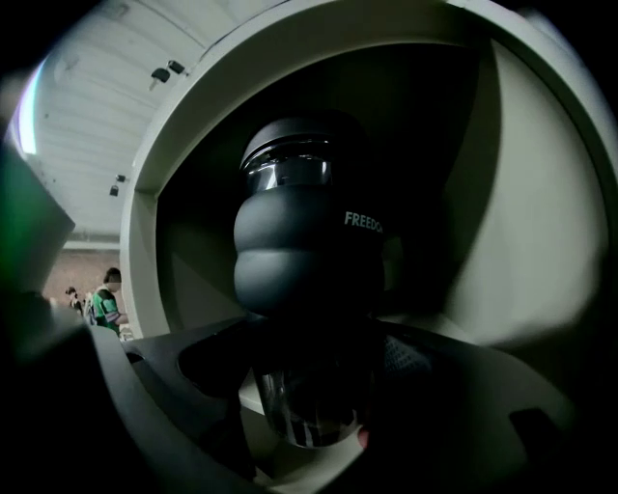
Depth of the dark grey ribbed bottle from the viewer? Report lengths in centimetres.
6.7
